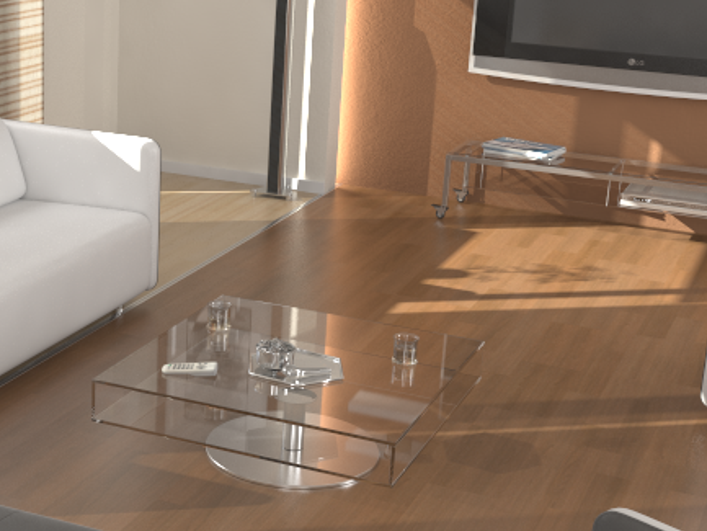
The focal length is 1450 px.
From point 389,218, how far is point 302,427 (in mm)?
3133

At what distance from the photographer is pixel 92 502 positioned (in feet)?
13.0

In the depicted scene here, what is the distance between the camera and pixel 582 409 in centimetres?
493

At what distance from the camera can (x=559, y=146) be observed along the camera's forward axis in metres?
7.20

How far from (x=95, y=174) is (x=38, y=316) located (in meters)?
0.94

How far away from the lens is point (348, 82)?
766cm

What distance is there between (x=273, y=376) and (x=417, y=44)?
12.0ft

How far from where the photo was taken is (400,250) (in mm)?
6633

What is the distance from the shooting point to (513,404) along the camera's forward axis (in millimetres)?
4923

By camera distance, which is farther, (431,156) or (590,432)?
(431,156)

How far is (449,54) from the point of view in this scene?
24.4ft

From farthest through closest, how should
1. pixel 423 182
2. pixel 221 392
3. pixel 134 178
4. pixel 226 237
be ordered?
pixel 423 182, pixel 226 237, pixel 134 178, pixel 221 392

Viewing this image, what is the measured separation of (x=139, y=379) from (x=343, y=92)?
3.85m

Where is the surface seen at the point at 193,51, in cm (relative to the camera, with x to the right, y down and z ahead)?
(-85, -113, 763)

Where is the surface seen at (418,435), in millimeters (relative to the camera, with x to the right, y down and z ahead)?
(175, 465, 4004)

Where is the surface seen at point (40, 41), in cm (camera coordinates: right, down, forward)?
(-152, -109, 695)

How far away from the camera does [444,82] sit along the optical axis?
7488mm

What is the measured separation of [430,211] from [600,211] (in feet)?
2.74

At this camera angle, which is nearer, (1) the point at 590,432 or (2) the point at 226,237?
(1) the point at 590,432

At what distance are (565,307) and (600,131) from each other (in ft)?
5.22

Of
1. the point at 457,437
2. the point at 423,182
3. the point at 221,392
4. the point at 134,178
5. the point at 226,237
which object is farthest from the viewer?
the point at 423,182

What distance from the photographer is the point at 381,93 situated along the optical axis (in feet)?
25.0

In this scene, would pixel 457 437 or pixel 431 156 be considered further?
pixel 431 156
